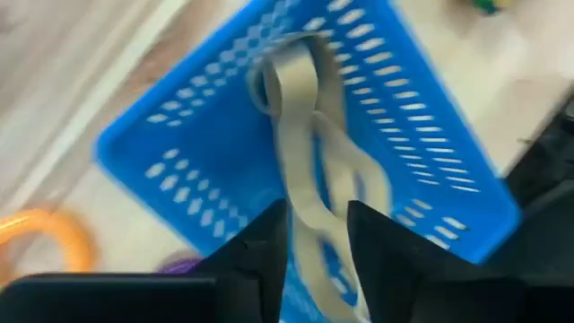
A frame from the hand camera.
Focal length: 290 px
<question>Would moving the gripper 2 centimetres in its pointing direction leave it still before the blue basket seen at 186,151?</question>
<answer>yes</answer>
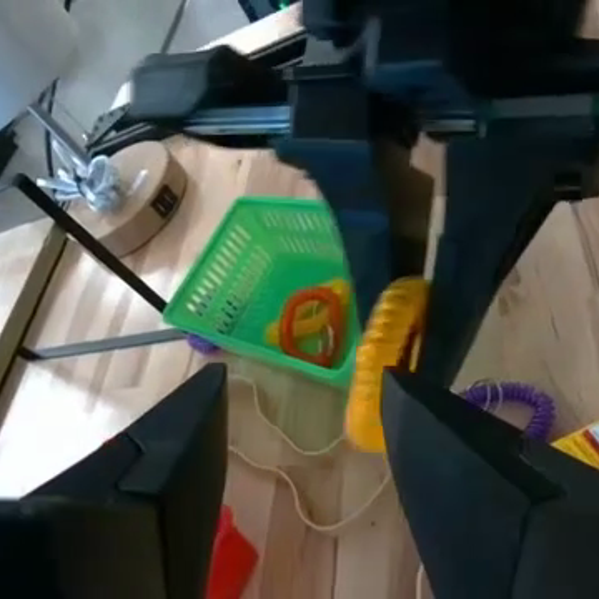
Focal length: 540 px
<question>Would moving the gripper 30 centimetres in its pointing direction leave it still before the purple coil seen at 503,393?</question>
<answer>no</answer>
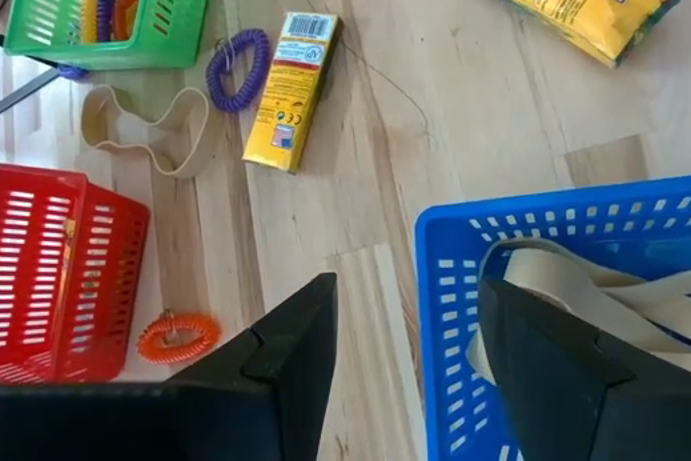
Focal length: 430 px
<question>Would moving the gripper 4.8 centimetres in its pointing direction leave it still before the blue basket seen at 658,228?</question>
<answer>yes</answer>
